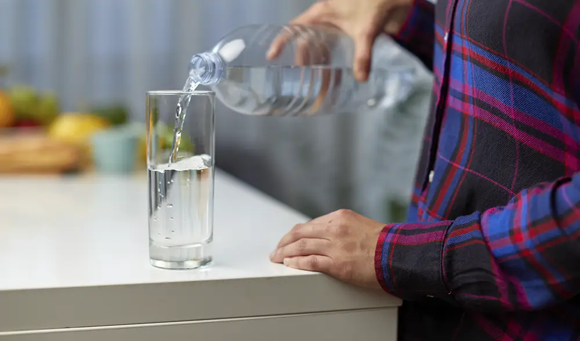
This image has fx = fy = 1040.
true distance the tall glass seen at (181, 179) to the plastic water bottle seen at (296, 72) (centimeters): 28
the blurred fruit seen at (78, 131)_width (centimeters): 8
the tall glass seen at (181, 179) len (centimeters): 14
